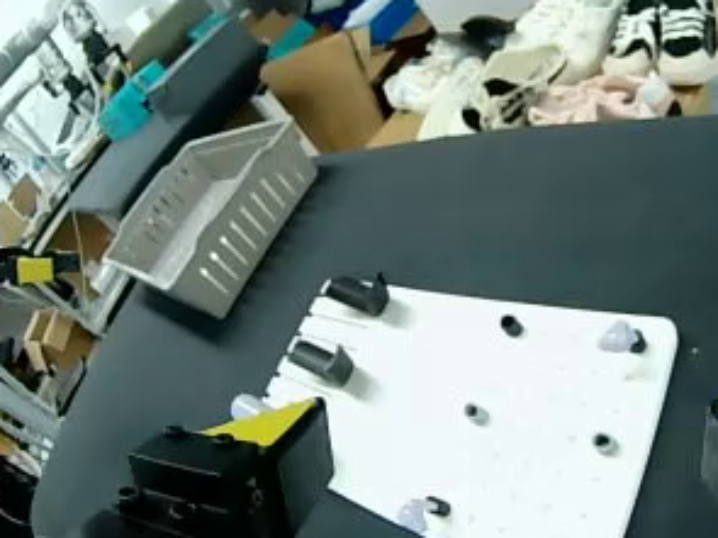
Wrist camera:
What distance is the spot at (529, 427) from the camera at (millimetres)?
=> It's about 266 millimetres away.
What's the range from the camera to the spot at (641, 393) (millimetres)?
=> 233 millimetres from the camera.
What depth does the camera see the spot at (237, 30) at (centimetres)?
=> I'd estimate 146.4 centimetres.
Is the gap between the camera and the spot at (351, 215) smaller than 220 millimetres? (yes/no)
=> no
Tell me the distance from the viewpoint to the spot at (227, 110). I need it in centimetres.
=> 149.3 centimetres or so.
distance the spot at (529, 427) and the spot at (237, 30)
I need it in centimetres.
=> My estimate is 153.1 centimetres.
